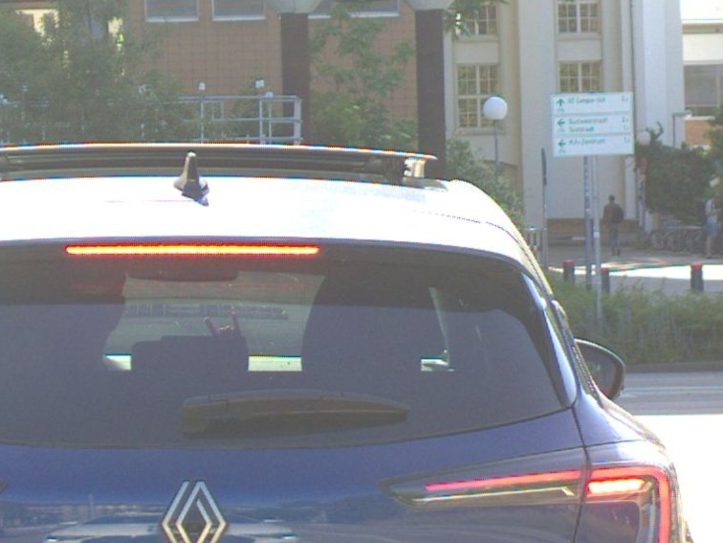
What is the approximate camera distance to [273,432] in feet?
16.3

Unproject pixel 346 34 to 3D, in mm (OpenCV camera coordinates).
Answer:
(-309, -4819, 67250)

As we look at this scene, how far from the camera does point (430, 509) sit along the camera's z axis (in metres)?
4.95

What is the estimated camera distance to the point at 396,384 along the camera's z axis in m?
4.95

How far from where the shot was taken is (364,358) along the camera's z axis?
490 centimetres

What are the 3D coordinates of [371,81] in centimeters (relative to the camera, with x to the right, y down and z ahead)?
(20, -382, 6674)

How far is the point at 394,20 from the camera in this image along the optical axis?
66707mm

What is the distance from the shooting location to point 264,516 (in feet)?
16.0

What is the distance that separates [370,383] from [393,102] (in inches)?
2471

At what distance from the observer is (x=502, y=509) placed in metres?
5.01

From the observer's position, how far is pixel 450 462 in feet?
16.6

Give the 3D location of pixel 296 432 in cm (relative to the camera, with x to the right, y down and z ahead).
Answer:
(-10, 24, 495)

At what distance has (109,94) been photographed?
4127 cm
